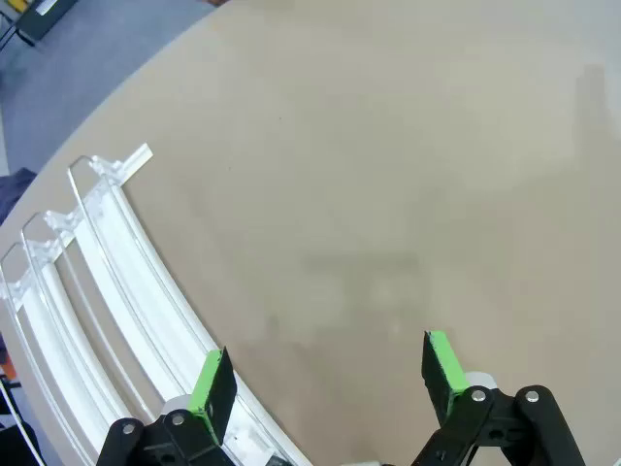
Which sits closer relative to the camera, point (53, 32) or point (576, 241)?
point (576, 241)

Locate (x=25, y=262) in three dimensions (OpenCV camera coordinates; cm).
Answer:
(-32.4, 1.3, 29.3)

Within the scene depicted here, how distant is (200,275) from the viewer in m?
0.26

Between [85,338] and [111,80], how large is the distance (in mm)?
1358

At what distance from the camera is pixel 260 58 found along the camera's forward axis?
0.28 meters

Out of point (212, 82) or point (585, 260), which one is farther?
point (212, 82)

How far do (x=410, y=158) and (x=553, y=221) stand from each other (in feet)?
0.41

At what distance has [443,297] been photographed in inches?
9.27

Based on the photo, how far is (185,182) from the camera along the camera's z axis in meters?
0.27

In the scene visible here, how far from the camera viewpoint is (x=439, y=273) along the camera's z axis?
0.781 ft

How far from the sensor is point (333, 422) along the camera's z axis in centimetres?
23.5

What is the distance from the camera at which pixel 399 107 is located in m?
0.26

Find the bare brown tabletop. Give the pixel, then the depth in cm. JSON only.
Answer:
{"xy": [408, 175], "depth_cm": 24.9}

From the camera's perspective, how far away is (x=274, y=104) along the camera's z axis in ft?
0.89

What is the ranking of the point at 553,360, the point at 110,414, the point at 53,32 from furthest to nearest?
the point at 53,32
the point at 110,414
the point at 553,360

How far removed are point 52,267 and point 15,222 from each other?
0.11 m

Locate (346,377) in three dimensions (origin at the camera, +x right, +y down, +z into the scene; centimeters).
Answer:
(2.1, 9.0, 23.8)

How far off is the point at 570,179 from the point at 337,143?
0.637 ft
